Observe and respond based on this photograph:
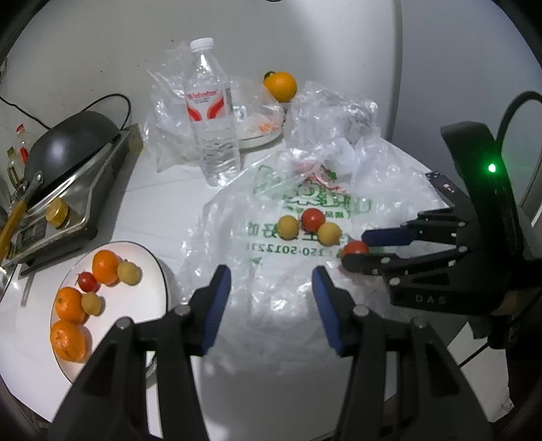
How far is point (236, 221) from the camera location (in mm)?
231

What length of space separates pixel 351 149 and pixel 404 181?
9.0cm

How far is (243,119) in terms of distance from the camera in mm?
363

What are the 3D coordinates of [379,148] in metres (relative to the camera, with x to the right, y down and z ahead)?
(0.166, -0.107, 0.272)

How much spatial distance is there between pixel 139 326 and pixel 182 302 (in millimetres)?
115

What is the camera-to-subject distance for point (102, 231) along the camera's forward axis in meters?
0.255

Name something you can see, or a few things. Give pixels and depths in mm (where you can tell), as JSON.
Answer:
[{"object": "orange", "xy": [280, 85], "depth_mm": 456}, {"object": "stove", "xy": [84, 195]}, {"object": "water bottle", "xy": [211, 112]}, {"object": "white plate", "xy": [135, 305], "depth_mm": 165}]

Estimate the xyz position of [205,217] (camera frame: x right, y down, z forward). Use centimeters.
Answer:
(-5.9, -0.1, 18.4)

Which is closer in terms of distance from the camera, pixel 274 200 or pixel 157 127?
pixel 274 200

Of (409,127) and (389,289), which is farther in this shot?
(409,127)

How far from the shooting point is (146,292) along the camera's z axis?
17.5 cm

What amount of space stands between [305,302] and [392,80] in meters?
0.935

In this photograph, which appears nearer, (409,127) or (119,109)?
(119,109)

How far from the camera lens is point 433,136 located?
0.410 meters

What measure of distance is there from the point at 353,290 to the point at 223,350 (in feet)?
0.421

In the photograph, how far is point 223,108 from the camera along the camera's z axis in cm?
23.9

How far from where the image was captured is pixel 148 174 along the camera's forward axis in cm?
37.4

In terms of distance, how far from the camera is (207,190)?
314 mm
